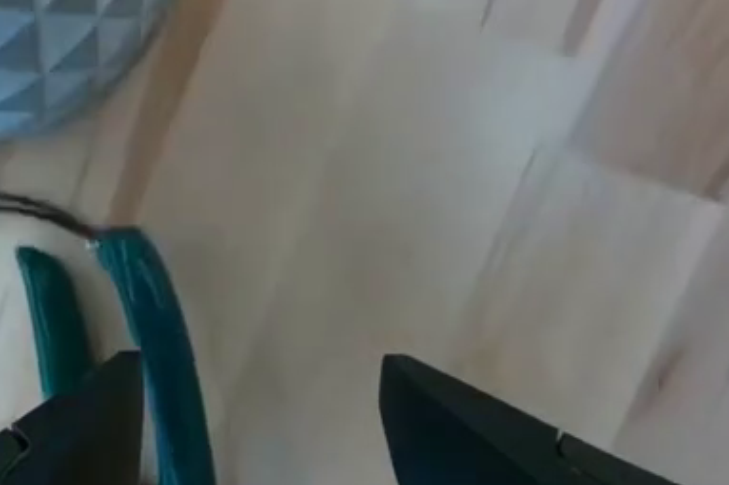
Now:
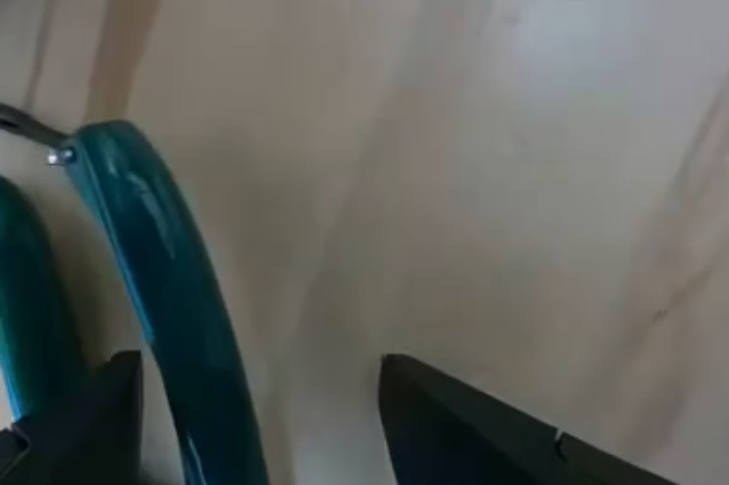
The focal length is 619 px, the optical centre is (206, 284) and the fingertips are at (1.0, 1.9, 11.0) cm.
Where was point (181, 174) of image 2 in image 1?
[170, 263]
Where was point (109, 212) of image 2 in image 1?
[122, 283]
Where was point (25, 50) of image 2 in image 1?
[73, 172]
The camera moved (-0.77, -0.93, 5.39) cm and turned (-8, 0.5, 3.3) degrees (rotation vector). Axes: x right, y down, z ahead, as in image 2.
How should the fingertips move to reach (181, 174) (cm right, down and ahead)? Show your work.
Same point in image 1: (170, 263)
Lens distortion: small
With the camera's turn undone = (170, 263) rotated by (8, -0.5, -3.3) degrees = (160, 178)
Parallax in x = 160 − 181 = -21 px
Pixels from centre = 160 − 206 = -46 px
Depth = (focal length × move right − pixels from centre × move ahead) / parallax = (619 × (-0.77) − (-46) × 5.39) / (-21) = (-476.63 − (-247.94)) / (-21) = -228.69 / (-21) = 10.9 cm
Right of the camera = (x − centre x) × depth / focal length = (181 − 206) × 10.9 / 619 = -0.4 cm
Down from the camera = (y − centre y) × depth / focal length = (174 − 284) × 10.9 / 619 = -1.9 cm
From the fingertips = (right, down, depth) − fingertips = (-0.4, -1.9, 10.9) − (1.0, 1.9, 11.0) = (-1.4, -3.8, -0.1) cm
If I closed now, would that point be between the fingertips? no
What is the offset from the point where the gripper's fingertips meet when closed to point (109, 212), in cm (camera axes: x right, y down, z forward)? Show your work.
Same point in image 1: (122, 283)
Lens distortion: small, but the parallax is too slight for a reliable depth
Depth by eye ≈ 9.0 cm
Right of the camera = (x − centre x) × depth / focal length = (109 − 206) × 9.0 / 619 = -1.4 cm
Down from the camera = (y − centre y) × depth / focal length = (212 − 284) × 9.0 / 619 = -1.0 cm
From the fingertips = (right, down, depth) − fingertips = (-1.4, -1.0, 9.0) − (1.0, 1.9, 11.0) = (-2.4, -2.9, -2.0) cm
If I closed now, would that point be between the fingertips? no
